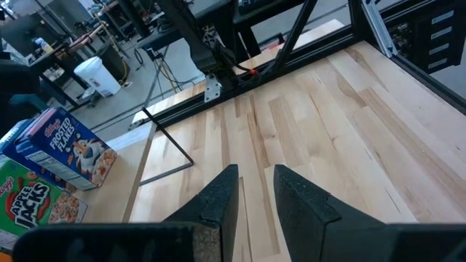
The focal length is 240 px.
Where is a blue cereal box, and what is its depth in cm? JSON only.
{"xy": [57, 143], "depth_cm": 33.6}
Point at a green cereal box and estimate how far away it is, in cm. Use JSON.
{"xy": [36, 204], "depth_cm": 29.4}
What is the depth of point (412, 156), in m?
0.342
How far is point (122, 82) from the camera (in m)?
4.264
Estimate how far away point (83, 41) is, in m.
4.188
